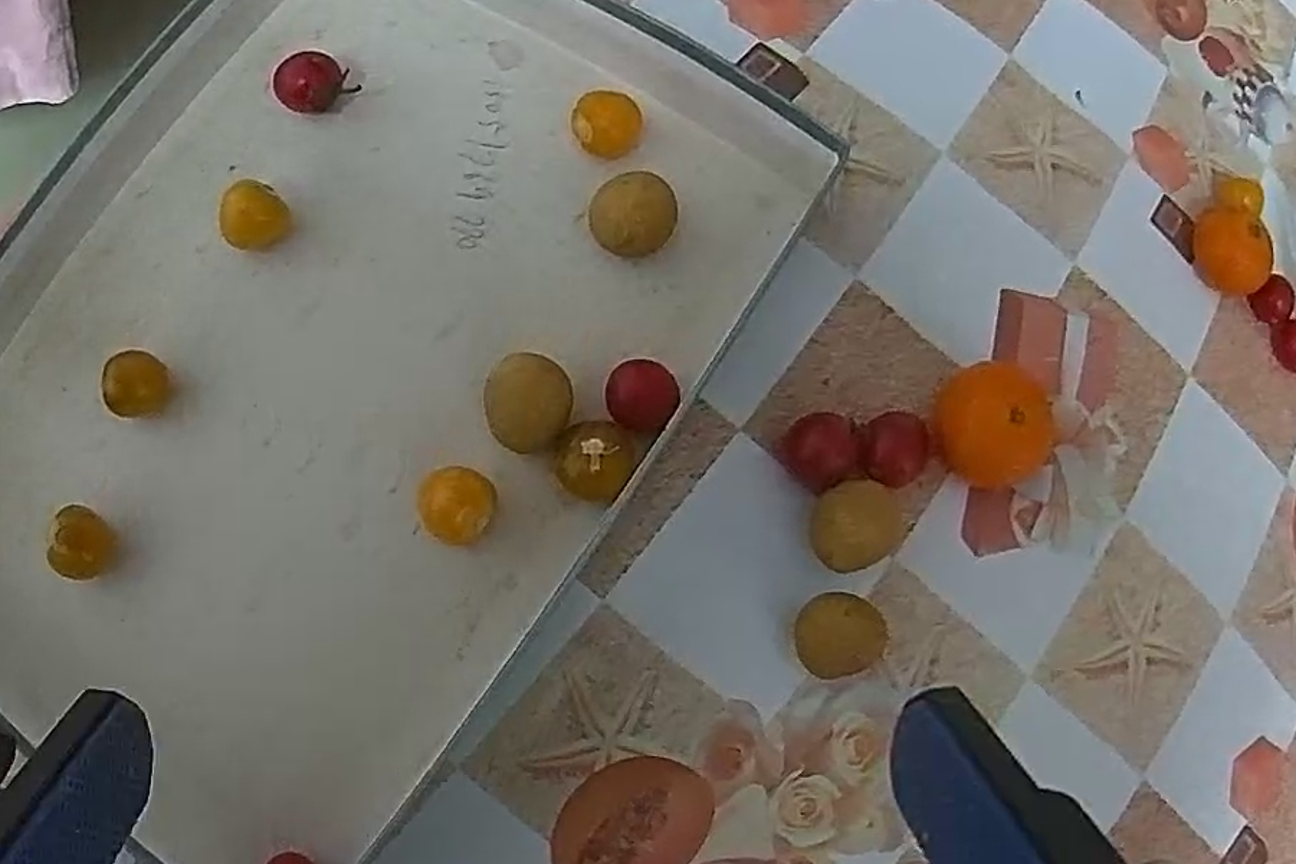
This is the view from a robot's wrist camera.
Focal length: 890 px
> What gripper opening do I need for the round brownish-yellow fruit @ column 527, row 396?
25 millimetres.
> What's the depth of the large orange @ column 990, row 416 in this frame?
233 millimetres.
